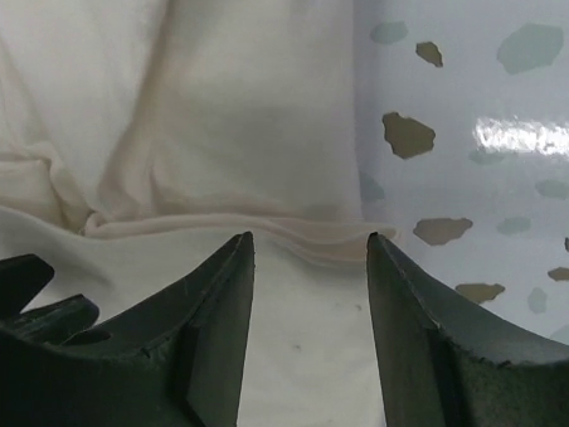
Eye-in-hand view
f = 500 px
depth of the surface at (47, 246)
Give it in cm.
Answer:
19 cm
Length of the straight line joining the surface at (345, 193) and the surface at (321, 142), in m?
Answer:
0.02 m
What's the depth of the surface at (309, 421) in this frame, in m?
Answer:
0.23 m
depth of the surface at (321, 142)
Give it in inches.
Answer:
6 in
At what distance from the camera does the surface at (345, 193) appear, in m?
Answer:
0.16 m
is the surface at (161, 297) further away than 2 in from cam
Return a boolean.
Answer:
True
